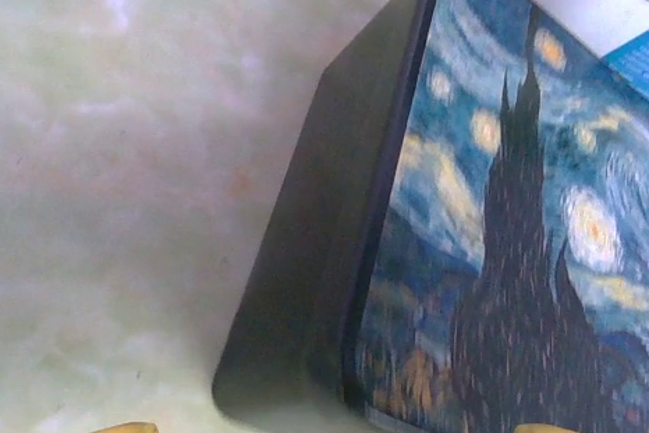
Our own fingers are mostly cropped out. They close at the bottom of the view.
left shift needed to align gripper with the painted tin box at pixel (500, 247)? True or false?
false
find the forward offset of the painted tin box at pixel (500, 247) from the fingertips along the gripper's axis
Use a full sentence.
Only counting the approach direction, the painted tin box at pixel (500, 247) is forward of the fingertip plane by 75 millimeters.
